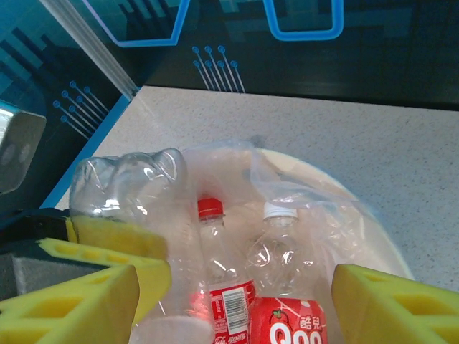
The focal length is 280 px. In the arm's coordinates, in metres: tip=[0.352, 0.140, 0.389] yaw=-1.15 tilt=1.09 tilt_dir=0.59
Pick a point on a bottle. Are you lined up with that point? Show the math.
Bottle: pixel (232, 289)
Where the gripper would land if lowered vertically: (294, 325)
Offset right in the image ≈ -0.051 m
Offset up in the image ≈ 0.031 m
Image right, in the arm's axes = (cos(yaw), sin(yaw)) = (cos(-1.15), sin(-1.15)) = (0.408, -0.913)
Image up, in the arm's axes = (-sin(yaw), cos(yaw)) = (0.913, 0.408)
Move = offset right * image right + offset up * image up = -0.051 * (0.408, -0.913) + 0.031 * (0.913, 0.408) = (0.007, 0.059) m
New position = tip + move = (0.352, 0.140) + (0.007, 0.059) = (0.359, 0.199) m
Distance to move = sqrt(0.007^2 + 0.059^2) = 0.059 m
Lined up (within 0.02 m)? 0.059 >= 0.02, so no
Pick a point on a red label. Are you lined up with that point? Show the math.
Red label: pixel (282, 320)
Where the gripper would land if lowered vertically: (294, 325)
Offset right in the image ≈ -0.007 m
Offset up in the image ≈ 0.003 m
Image right, in the arm's axes = (cos(yaw), sin(yaw)) = (cos(-1.15), sin(-1.15)) = (0.408, -0.913)
Image up, in the arm's axes = (-sin(yaw), cos(yaw)) = (0.913, 0.408)
Move = offset right * image right + offset up * image up = -0.007 * (0.408, -0.913) + 0.003 * (0.913, 0.408) = (0.000, 0.008) m
New position = tip + move = (0.352, 0.140) + (0.000, 0.008) = (0.352, 0.148) m
Distance to move = sqrt(0.000^2 + 0.008^2) = 0.008 m
Lined up (within 0.02 m)? 0.008 < 0.02, so yes
